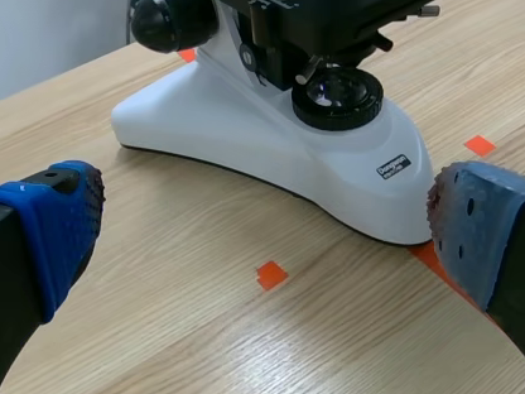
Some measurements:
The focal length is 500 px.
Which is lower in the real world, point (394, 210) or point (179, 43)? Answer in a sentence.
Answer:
Point (394, 210) is lower.
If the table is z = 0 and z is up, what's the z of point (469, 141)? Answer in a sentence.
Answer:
It's 0.0 cm up.
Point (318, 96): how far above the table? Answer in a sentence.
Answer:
It's 8.8 cm up.
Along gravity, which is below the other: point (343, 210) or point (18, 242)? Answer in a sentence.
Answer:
It's point (343, 210).
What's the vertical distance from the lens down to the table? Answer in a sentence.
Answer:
The camera is at 29.9 cm.
